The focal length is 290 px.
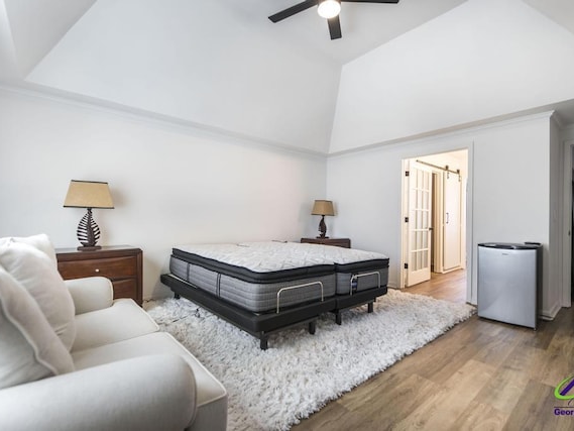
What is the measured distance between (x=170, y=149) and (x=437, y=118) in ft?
11.0

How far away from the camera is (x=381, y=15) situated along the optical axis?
287cm

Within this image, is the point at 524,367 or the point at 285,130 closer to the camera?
the point at 524,367

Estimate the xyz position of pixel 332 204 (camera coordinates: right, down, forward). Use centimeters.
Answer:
(81, -19, 517)

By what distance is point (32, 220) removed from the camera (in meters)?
2.95

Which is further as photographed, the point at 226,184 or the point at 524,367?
the point at 226,184

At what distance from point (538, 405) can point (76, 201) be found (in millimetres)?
3827

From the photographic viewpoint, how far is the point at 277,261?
96.4 inches

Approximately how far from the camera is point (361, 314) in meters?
3.08

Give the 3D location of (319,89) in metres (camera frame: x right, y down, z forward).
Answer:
(0.45, -1.75, 4.06)

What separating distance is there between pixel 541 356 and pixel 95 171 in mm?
4481

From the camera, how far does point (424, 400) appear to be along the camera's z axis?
5.57ft

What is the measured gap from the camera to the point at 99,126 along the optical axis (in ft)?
10.7

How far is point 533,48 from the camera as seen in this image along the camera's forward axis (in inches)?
104

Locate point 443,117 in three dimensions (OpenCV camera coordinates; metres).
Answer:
(1.93, -1.20, 3.57)

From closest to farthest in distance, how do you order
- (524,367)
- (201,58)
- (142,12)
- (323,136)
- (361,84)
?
(524,367)
(142,12)
(201,58)
(361,84)
(323,136)

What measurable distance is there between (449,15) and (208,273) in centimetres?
340

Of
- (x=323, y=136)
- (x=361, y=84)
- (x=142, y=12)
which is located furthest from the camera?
(x=323, y=136)

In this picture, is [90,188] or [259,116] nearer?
[90,188]

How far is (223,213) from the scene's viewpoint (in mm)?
4203

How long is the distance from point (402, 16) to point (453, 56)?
2.27ft

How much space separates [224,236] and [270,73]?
7.38 ft

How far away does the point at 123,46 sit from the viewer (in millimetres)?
2754
